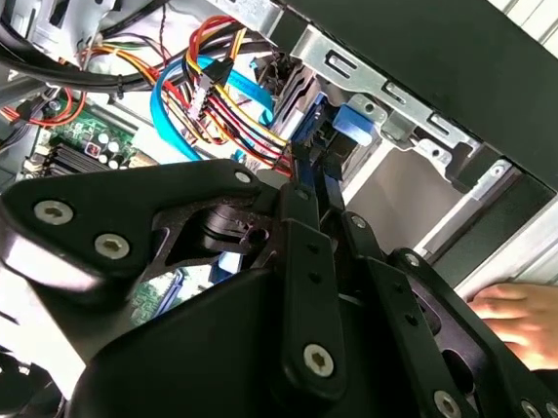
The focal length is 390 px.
- How far is the surface at (226, 188) located from the surface at (448, 109)?
- 0.089 metres
- Is it the case that the surface at (536, 134) is closer to the camera than the surface at (122, 134)? True or false?
- true
- Please report the distance between the lens and the surface at (509, 7).
- 0.271 metres
- How far do you reckon the surface at (538, 349) is from the surface at (122, 134)?
- 0.436 metres
- Give the depth of the surface at (226, 188) relative to the camera.
- 0.103 metres
- is the surface at (538, 349) behind the surface at (448, 109) depth-wise
True or false?
- true
